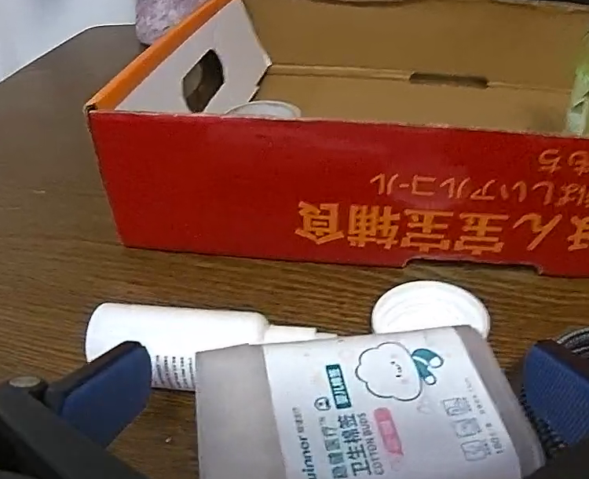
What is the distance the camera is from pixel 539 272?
237 millimetres

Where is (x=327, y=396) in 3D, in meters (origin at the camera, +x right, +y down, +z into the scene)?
(0.008, 0.040, 0.144)

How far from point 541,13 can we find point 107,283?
337 mm

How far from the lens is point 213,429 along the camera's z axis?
0.137 m

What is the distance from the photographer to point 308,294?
9.44 inches

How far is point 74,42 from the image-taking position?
0.560 m

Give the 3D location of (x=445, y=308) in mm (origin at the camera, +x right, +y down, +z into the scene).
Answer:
(54, 25, 206)

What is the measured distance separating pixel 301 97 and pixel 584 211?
23.7cm

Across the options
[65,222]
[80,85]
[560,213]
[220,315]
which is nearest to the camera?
[220,315]

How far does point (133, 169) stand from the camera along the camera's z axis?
0.238m

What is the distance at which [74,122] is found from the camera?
0.393 m

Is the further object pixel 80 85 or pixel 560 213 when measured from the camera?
pixel 80 85

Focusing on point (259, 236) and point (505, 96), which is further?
point (505, 96)

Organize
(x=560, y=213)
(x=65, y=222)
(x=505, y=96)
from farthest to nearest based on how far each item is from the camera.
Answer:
(x=505, y=96), (x=65, y=222), (x=560, y=213)

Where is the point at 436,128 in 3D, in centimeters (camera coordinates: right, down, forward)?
(5.0, -4.0, 20.2)

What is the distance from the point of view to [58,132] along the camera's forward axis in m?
0.381

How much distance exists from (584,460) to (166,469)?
139mm

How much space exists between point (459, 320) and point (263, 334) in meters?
0.069

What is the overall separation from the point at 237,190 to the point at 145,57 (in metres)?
0.095

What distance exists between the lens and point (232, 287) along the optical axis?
0.246 metres

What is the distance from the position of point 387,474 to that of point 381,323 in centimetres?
8.1

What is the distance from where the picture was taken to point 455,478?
0.124 meters

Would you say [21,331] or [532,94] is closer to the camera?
[21,331]
